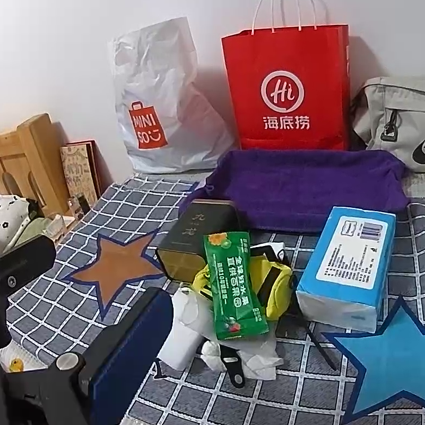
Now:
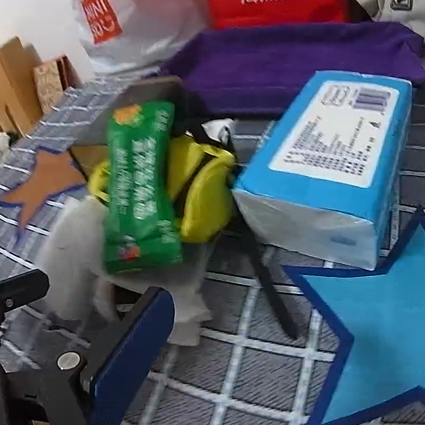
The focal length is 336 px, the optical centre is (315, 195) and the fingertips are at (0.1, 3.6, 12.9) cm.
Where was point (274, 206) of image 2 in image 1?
[320, 300]
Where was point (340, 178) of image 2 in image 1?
[356, 284]
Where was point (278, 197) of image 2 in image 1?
[323, 295]
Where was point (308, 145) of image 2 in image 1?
[336, 264]
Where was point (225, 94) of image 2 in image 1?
[267, 216]
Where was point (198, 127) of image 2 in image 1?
[268, 249]
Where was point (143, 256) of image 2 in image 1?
[242, 329]
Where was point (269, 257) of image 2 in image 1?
[313, 327]
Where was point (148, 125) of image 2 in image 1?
[236, 248]
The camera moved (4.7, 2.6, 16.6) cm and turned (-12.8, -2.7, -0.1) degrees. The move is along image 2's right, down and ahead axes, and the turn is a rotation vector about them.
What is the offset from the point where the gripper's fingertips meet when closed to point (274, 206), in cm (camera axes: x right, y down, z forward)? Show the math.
In image 1: (320, 300)
Lens distortion: small
Corrected for the turn = (320, 300) rotated by (12.8, 2.7, 0.1) degrees = (335, 222)
Disparity in x = 335 − 274 = 61 px
Pixels from centre = 335 − 315 = 20 px
Depth = (focal length × move right − pixels from centre × move ahead) / disparity = (336 × 4.7 − 20 × 16.6) / 61 = (1579.2 − 332) / 61 = 1247.2 / 61 = 20.4 cm
Right of the camera = (x − centre x) × depth / focal length = (274 − 315) × 20.4 / 336 = -2.5 cm
Down from the camera = (y − centre y) × depth / focal length = (206 − 195) × 20.4 / 336 = 0.7 cm
Offset = (right, down, depth) − fingertips = (-2.5, 0.7, 20.4) − (0.1, 3.6, 12.9) = (-2.6, -2.9, 7.5) cm
Would closing now pinch that exact spot? no
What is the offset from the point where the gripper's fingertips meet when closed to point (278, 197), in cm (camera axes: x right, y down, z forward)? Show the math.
In image 1: (323, 295)
Lens distortion: small
Corrected for the turn = (323, 295) rotated by (12.8, 2.7, 0.1) degrees = (338, 217)
Disparity in x = 338 − 278 = 60 px
Pixels from centre = 338 − 315 = 23 px
Depth = (focal length × move right − pixels from centre × move ahead) / disparity = (336 × 4.7 − 23 × 16.6) / 60 = (1579.2 − 381.8) / 60 = 1197.4 / 60 = 20.0 cm
Right of the camera = (x − centre x) × depth / focal length = (278 − 315) × 20.0 / 336 = -2.2 cm
Down from the camera = (y − centre y) × depth / focal length = (197 − 195) × 20.0 / 336 = 0.1 cm
Offset = (right, down, depth) − fingertips = (-2.2, 0.1, 20.0) − (0.1, 3.6, 12.9) = (-2.3, -3.5, 7.1) cm
Would closing now pinch that exact spot? no
